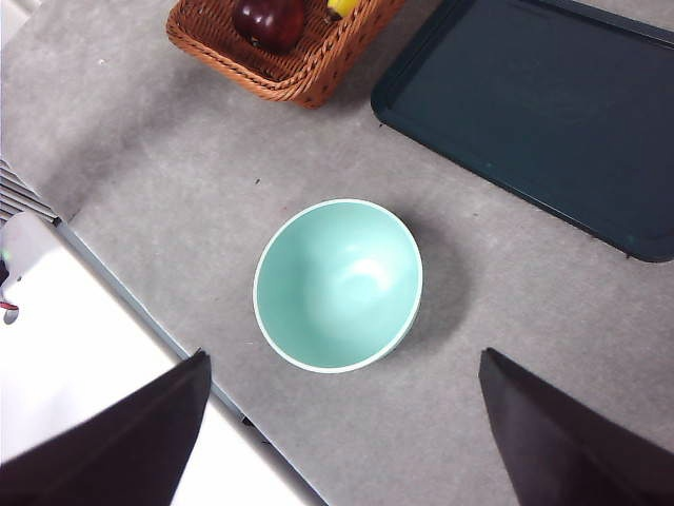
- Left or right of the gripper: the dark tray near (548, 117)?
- Right.
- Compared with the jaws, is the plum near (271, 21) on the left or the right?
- Hmm, left.
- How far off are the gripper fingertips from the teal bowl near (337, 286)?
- Close to 246mm.
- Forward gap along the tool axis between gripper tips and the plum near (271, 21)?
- 361mm in the pointing direction.
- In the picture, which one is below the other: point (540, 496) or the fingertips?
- Point (540, 496) appears below the fingertips in the picture.
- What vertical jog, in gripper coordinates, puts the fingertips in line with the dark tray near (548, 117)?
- It's 36mm up in the gripper's frame.
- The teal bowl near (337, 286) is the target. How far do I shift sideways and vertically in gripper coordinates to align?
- It's 7mm left and 87mm down.
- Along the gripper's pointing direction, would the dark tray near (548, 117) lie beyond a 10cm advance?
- Yes.
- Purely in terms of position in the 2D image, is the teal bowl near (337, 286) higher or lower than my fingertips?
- In the 2D image, the teal bowl near (337, 286) appears higher than the fingertips.
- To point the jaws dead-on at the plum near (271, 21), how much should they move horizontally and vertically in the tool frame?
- It's 65mm left and 109mm up in the gripper's frame.
